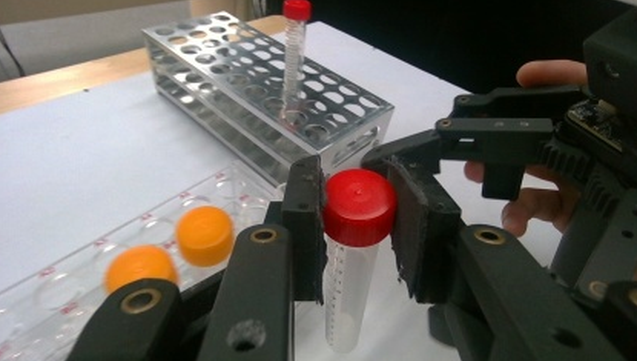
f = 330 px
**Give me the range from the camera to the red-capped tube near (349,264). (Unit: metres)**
Estimated at 0.103 m.

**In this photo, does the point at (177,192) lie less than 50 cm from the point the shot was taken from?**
yep

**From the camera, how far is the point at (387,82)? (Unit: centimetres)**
I'd estimate 47.4 cm.

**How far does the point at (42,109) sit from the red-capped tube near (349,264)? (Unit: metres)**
Close to 0.389 m.

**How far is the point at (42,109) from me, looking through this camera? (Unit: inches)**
Roughly 13.4 in from the viewpoint.

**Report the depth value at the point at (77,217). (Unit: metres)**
It's roughly 0.258 m from the lens.

